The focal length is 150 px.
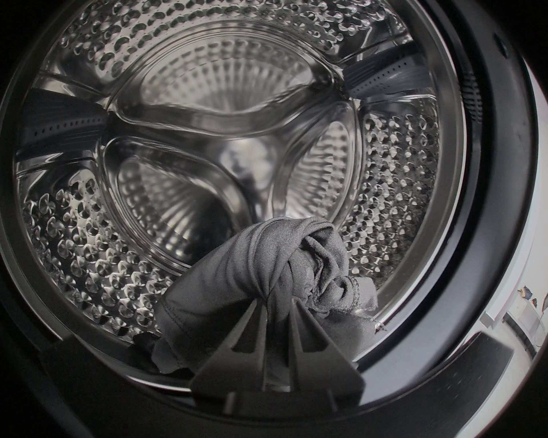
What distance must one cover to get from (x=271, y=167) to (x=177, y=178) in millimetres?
155

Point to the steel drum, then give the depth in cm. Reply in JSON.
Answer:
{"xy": [228, 131], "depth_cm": 19.6}

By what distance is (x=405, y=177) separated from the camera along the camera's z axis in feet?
0.710

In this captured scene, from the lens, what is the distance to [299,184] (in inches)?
10.32

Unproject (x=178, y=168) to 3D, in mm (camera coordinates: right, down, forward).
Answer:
(-149, -78, 200)

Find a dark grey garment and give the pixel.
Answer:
(268,279)

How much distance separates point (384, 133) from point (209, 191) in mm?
350

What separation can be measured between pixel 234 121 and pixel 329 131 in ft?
0.579

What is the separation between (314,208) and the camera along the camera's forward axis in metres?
0.289

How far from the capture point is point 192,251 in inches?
10.07

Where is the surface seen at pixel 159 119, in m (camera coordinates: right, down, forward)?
(-0.175, -0.152, 0.163)

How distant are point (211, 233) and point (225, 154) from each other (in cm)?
14.1

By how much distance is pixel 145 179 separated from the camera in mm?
193

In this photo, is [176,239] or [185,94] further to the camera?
[176,239]

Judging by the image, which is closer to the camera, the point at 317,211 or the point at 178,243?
the point at 178,243

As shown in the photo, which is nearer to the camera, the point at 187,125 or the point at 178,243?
the point at 187,125

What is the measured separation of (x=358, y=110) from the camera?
244 millimetres

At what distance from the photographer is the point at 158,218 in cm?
22.0

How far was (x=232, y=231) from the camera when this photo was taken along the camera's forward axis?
0.874 feet
